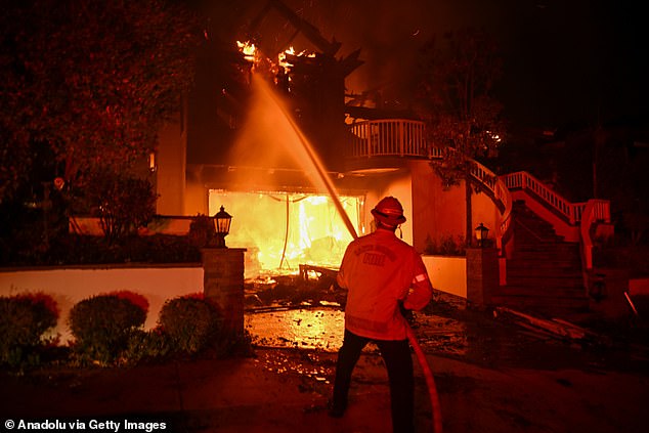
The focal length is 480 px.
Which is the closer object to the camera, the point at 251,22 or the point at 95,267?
the point at 95,267

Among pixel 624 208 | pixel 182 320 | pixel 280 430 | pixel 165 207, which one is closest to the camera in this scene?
pixel 280 430

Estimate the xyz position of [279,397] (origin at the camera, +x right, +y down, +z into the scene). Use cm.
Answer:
(-47, 190, 499)

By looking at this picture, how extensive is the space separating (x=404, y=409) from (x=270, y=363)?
297cm

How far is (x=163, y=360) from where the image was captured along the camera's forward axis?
6.21 metres

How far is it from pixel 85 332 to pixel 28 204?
3192 millimetres

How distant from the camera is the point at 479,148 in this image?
44.7 feet

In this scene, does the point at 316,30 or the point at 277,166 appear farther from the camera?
the point at 316,30

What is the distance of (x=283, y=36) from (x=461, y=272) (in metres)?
11.8

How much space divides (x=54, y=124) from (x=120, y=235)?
84.7 inches

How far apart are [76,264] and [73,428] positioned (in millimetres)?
3193

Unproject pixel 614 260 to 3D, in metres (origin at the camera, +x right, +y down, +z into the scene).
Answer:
(8.71, 1.32, 14.28)

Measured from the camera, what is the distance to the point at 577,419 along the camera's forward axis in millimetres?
4844

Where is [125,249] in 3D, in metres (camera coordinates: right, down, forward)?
(-3.15, 0.52, 7.53)

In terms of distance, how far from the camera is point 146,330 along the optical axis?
23.0 feet

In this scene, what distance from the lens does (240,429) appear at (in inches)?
173

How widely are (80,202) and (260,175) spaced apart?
8172mm

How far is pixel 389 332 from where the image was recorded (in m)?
3.89

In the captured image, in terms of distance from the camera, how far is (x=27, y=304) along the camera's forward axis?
6.12 m

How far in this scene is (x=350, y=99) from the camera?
23.1m

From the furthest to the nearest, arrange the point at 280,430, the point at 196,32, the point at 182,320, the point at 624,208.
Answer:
the point at 624,208, the point at 196,32, the point at 182,320, the point at 280,430

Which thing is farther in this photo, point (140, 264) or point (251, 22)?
point (251, 22)

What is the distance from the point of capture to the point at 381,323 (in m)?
3.90
